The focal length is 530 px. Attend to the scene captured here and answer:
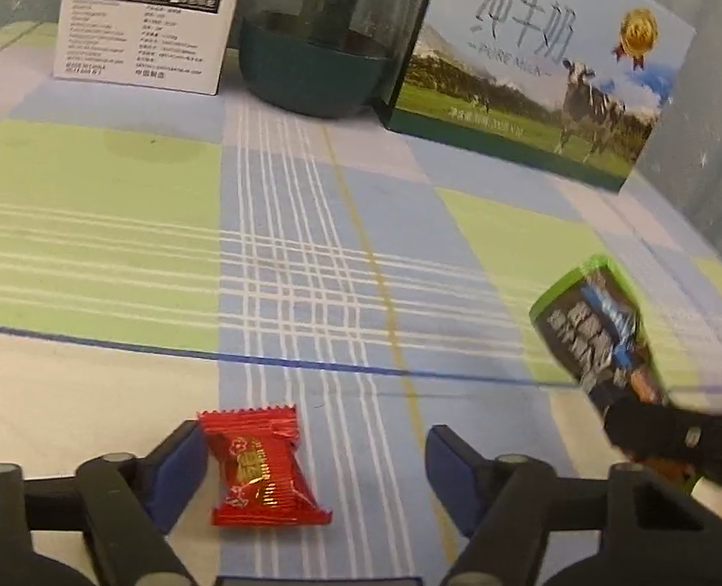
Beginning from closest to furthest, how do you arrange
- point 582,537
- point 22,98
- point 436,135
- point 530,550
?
point 530,550 → point 582,537 → point 22,98 → point 436,135

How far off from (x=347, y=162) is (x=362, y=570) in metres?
0.273

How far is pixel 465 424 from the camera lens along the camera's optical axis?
0.208 meters

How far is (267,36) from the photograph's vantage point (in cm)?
36.6

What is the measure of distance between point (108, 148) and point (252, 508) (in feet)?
0.768

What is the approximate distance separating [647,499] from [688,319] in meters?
0.341

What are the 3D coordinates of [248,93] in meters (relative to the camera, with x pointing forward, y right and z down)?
(0.407, -0.090, -0.164)

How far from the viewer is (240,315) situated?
21.4 centimetres

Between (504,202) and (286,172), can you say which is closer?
(286,172)

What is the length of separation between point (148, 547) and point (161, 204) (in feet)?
0.714

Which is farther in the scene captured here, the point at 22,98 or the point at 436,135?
the point at 436,135

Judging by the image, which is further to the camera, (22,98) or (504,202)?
(504,202)

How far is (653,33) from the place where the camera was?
405 millimetres

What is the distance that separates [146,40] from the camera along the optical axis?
1.123ft

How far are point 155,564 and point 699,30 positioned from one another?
0.874m

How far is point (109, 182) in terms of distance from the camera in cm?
25.5

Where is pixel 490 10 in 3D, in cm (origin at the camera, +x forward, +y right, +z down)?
(37.8, 10.8, -22.7)

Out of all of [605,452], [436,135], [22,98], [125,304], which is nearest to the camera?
[125,304]

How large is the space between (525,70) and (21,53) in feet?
1.442

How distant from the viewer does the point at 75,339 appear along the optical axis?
176mm

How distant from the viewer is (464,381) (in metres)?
0.228

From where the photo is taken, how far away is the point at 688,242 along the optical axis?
0.498 m

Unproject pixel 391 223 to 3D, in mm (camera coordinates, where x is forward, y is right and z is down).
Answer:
(310, 18, -41)
